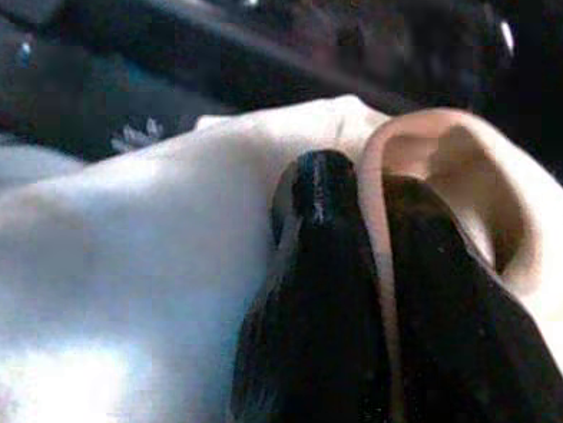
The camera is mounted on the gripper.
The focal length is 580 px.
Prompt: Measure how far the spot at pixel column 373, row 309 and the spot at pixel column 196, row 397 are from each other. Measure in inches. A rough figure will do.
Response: 1 in

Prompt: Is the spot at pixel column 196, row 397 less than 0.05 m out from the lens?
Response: No

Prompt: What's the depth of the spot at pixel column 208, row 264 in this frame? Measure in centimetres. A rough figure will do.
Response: 9 cm

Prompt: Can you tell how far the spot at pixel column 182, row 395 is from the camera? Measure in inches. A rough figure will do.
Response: 3 in

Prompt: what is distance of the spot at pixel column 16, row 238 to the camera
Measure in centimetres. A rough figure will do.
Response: 9 cm

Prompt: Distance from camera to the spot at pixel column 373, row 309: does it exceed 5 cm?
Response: Yes

